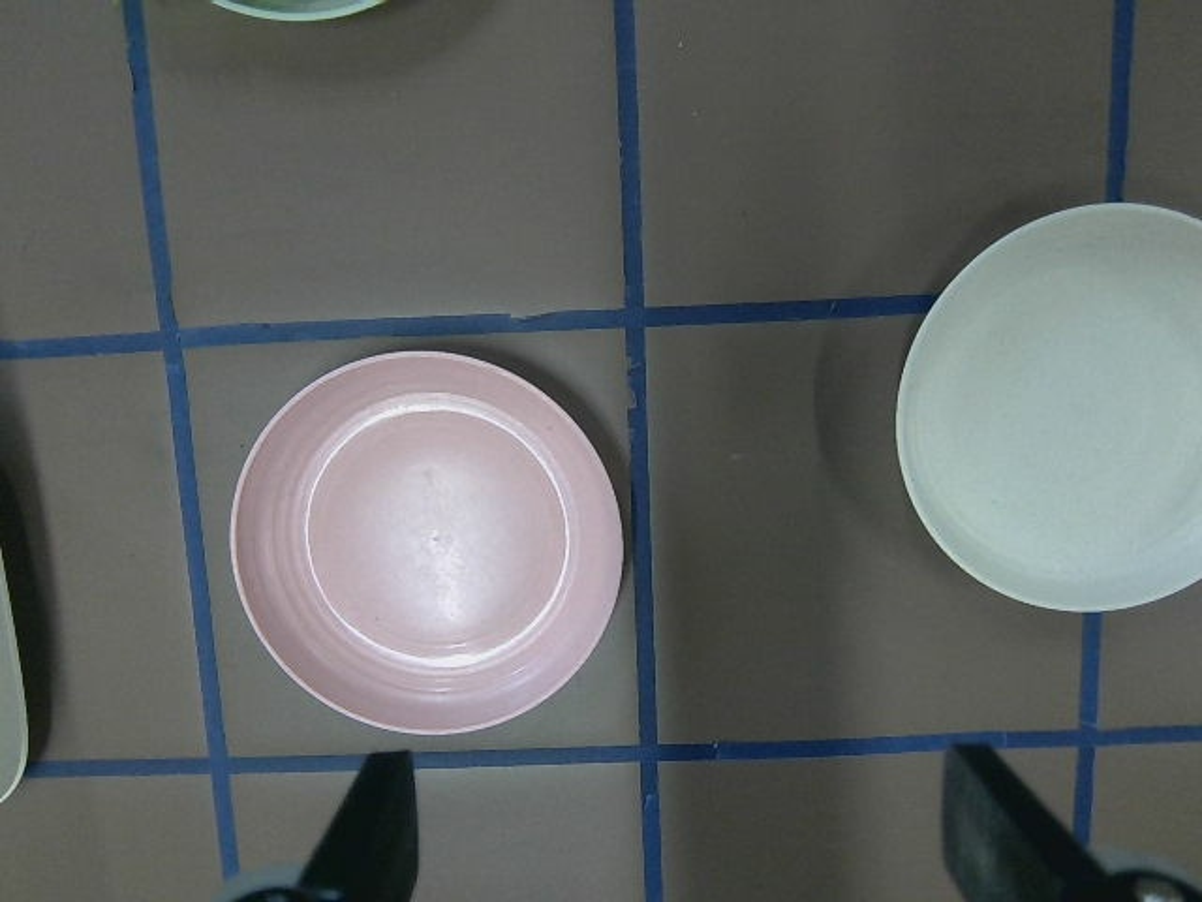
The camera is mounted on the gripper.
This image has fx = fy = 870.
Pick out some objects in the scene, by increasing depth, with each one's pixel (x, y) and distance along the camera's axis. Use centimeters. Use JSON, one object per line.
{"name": "white plate", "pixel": [1048, 427], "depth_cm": 45.6}
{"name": "pink plate", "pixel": [423, 542], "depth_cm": 47.5}
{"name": "white plate", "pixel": [14, 726], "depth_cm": 48.5}

